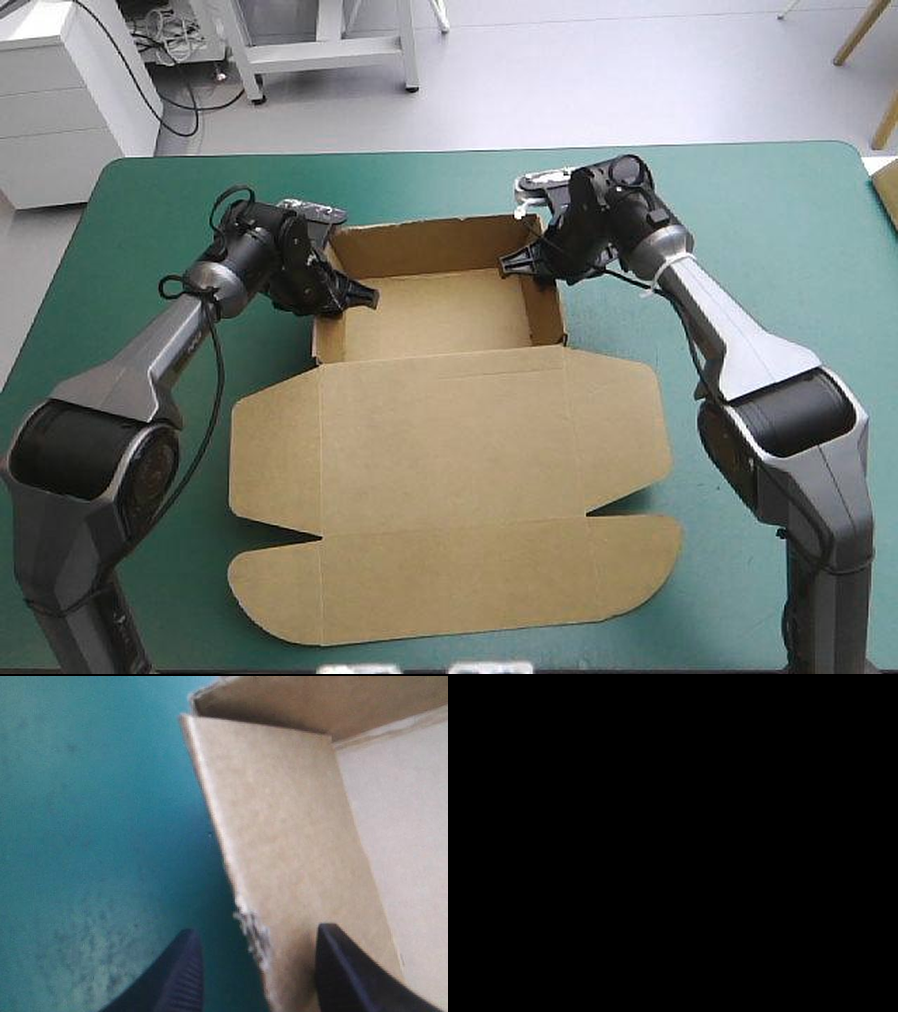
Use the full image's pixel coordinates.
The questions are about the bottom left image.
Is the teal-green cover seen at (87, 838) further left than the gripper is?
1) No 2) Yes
2)
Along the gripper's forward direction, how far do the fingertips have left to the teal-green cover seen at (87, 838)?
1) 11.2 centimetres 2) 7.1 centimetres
1)
